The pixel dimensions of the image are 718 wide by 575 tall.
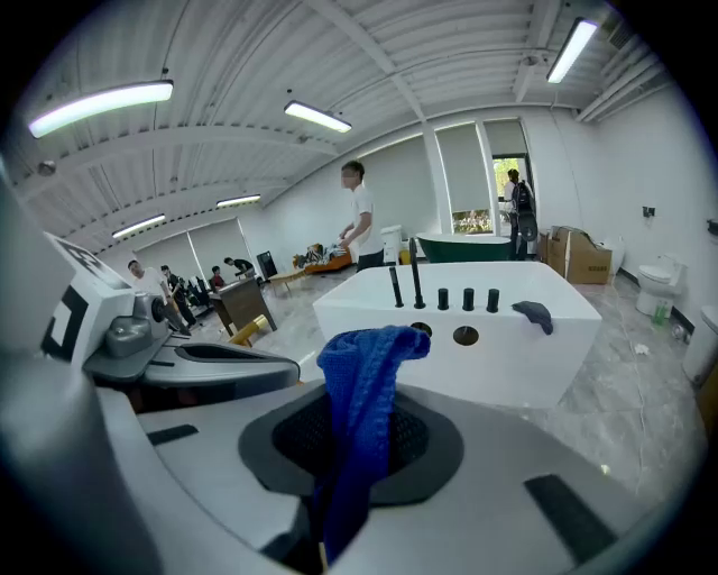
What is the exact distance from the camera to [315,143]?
252.7cm

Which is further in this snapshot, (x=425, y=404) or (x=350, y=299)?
(x=350, y=299)

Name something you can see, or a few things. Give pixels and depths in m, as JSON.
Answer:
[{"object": "bright blue knitted cloth", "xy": [365, 383], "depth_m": 0.075}]

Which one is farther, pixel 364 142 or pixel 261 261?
pixel 261 261

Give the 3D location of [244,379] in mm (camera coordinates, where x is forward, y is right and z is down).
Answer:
(85, -65, 48)

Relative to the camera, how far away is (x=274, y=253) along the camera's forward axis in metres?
5.463

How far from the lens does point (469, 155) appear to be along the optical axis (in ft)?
7.241

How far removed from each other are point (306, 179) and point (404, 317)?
4566 millimetres

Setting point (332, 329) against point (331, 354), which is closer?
point (331, 354)

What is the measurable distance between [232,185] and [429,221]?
14.487 feet

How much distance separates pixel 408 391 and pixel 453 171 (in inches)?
152.04

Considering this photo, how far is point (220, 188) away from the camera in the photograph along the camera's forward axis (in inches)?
109.72

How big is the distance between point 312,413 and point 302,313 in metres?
2.479

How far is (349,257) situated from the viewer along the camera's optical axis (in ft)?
13.943

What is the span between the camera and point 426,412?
6.0 cm

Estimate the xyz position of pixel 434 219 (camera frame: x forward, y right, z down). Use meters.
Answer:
(3.125, 1.628, -1.600)

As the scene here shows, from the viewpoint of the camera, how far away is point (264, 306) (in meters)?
1.999

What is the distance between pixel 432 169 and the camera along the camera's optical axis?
8.590ft
